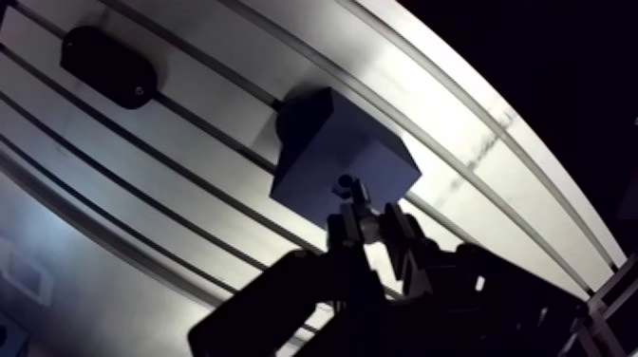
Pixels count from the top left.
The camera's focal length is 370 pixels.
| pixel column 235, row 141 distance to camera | 31.1 cm. |
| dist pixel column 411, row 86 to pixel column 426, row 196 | 10.3 cm. |
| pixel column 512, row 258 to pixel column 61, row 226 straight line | 50.7 cm. |
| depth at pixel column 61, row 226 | 34.0 cm. |
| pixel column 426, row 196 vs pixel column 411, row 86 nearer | Pixel column 411, row 86. |
